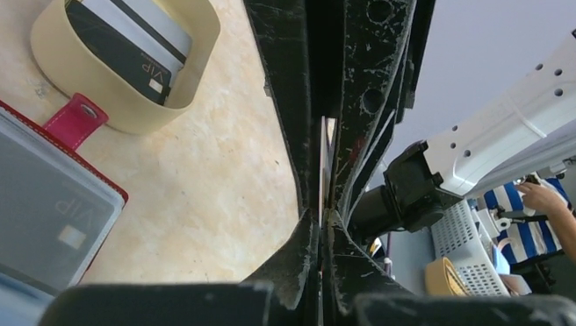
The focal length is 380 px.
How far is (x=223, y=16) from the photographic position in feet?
1.639

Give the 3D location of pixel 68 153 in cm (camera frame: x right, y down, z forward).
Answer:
(-12.6, -0.5, 23.0)

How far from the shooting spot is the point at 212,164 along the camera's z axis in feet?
1.135

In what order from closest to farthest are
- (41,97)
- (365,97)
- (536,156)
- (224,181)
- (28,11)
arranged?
(365,97)
(41,97)
(28,11)
(224,181)
(536,156)

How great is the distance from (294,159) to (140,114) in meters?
0.146

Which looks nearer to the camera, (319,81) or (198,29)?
(319,81)

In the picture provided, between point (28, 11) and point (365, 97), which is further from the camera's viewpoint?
point (28, 11)

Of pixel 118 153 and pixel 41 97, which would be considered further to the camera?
pixel 118 153

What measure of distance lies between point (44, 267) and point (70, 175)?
0.049 m

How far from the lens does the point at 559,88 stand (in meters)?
0.327

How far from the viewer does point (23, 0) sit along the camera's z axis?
10.30 inches

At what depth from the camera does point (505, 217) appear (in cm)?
141.4

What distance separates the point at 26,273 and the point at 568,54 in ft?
1.401

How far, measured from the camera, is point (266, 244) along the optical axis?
355 millimetres

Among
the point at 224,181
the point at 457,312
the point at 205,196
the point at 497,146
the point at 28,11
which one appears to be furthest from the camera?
the point at 497,146

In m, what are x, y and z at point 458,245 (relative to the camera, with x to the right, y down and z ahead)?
(0.354, 0.172, 0.756)

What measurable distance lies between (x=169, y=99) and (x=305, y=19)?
0.720ft

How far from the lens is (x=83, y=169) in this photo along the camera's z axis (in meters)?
0.224

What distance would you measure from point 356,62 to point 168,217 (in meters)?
0.195

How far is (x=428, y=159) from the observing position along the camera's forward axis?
0.425m

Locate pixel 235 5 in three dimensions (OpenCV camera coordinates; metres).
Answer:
(-0.073, -0.224, 0.549)

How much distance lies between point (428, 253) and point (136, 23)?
69.2 cm

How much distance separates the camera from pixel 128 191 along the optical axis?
26.0 cm
